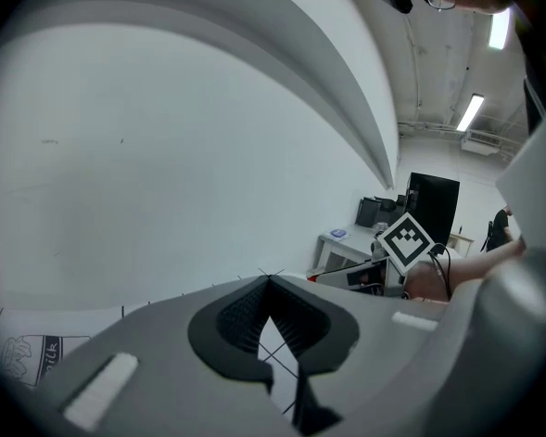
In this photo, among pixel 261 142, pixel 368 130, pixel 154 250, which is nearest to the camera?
pixel 154 250

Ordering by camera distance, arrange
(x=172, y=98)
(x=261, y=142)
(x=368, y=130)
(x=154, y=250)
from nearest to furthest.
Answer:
(x=172, y=98) < (x=154, y=250) < (x=261, y=142) < (x=368, y=130)

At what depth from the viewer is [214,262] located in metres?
0.372

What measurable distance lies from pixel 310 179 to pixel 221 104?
1.400ft

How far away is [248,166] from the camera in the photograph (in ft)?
1.196

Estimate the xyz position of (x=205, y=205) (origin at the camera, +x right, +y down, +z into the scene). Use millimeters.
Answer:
(-163, -30, 317)

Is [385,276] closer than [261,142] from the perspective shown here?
Yes

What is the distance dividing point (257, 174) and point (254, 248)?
0.780 ft

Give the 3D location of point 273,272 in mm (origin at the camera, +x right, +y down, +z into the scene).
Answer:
(0, 225, 566)

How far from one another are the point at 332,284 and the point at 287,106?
0.518m

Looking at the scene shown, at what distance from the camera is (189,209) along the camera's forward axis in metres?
0.293

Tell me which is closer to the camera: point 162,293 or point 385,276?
point 385,276

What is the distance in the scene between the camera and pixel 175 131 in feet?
0.731

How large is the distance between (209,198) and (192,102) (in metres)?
0.225

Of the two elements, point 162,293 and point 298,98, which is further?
point 298,98

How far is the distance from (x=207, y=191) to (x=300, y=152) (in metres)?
0.364

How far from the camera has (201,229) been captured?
326 mm

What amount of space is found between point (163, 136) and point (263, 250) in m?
0.437

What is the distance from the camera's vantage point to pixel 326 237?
2.447 feet

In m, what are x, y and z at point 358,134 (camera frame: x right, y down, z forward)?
(0.620, -0.602, 0.816)

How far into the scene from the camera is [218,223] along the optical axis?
35.1cm

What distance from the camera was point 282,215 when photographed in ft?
1.672

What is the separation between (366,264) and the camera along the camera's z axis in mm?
193
